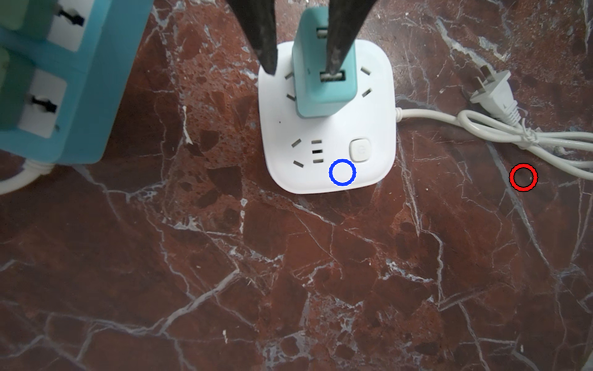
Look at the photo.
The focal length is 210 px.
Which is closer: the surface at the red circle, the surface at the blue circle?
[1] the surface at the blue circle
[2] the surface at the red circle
1
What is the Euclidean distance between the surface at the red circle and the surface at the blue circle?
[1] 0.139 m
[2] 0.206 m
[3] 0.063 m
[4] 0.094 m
2
